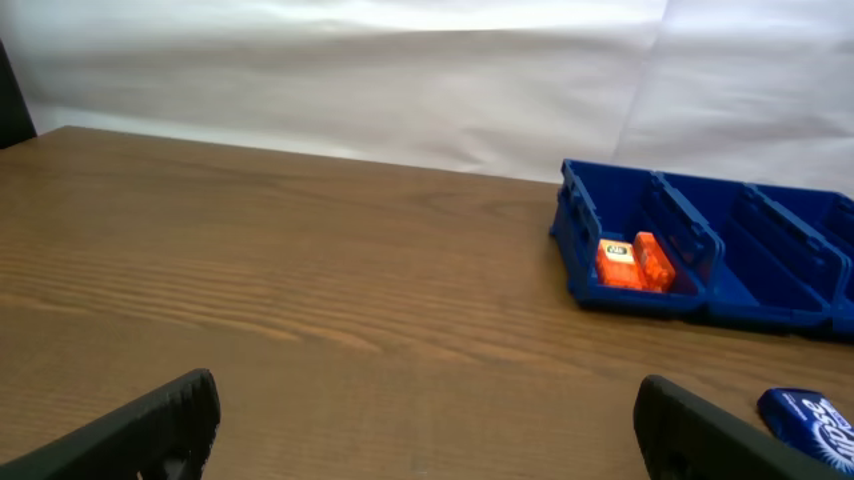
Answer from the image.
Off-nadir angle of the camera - 57 degrees
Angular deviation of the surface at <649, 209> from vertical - 3 degrees
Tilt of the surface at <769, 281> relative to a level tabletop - 89 degrees
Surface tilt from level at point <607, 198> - 86 degrees
